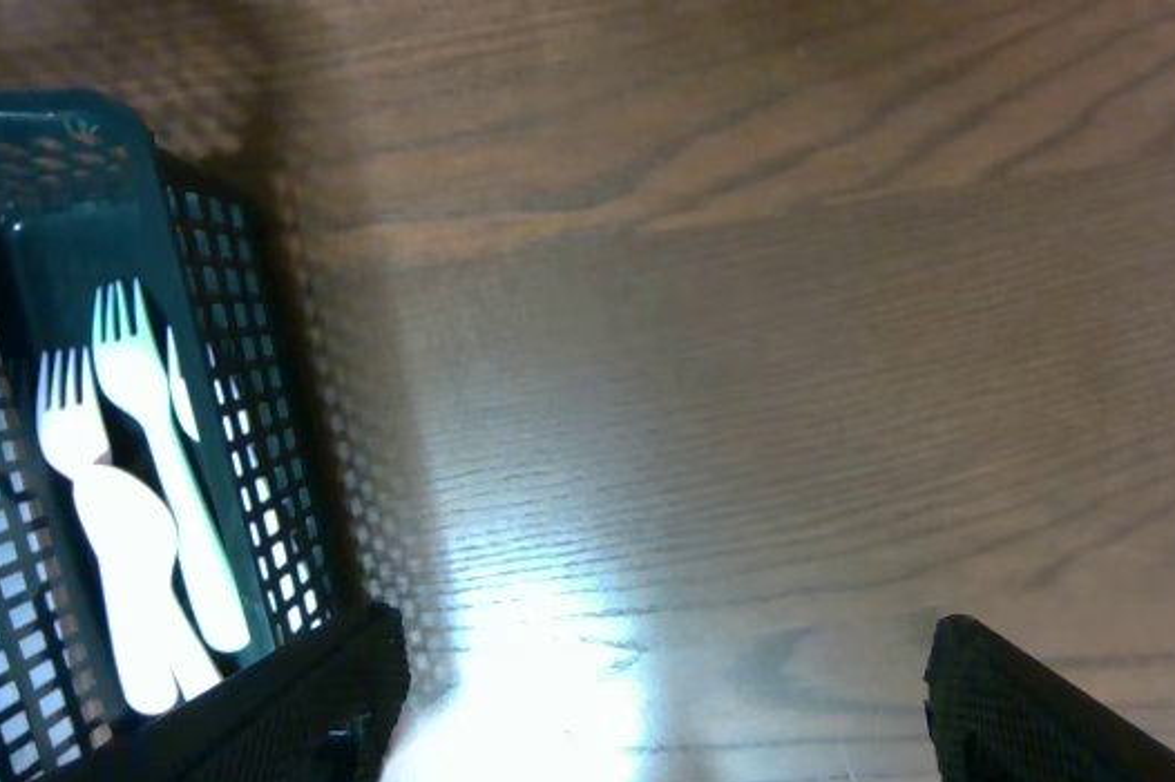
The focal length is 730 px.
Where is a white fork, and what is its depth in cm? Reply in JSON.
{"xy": [123, 345], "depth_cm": 28.2}
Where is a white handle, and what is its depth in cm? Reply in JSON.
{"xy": [208, 577], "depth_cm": 30.0}
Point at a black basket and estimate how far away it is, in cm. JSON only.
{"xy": [83, 211], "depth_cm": 28.3}
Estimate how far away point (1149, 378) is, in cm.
30.8
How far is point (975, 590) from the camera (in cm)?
32.1
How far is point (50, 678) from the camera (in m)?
0.281
